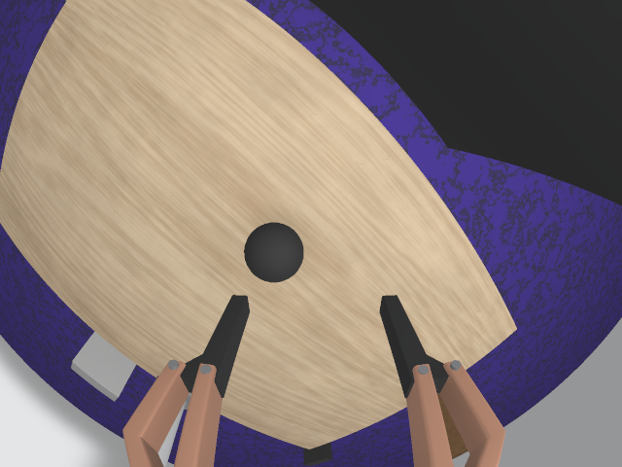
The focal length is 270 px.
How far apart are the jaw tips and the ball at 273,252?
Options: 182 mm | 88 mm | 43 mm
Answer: 88 mm
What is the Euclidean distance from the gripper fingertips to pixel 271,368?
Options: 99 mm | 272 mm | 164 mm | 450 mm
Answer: 272 mm
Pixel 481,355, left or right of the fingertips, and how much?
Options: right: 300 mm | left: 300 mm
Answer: right: 300 mm
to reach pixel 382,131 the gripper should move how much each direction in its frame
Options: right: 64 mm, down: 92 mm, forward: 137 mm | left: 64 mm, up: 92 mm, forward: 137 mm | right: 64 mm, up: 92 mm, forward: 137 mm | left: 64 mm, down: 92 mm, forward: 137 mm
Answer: right: 64 mm, up: 92 mm, forward: 137 mm
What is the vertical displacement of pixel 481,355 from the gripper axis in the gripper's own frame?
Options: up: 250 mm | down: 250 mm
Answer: down: 250 mm
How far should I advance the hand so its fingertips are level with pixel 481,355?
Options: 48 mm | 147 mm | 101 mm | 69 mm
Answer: 147 mm
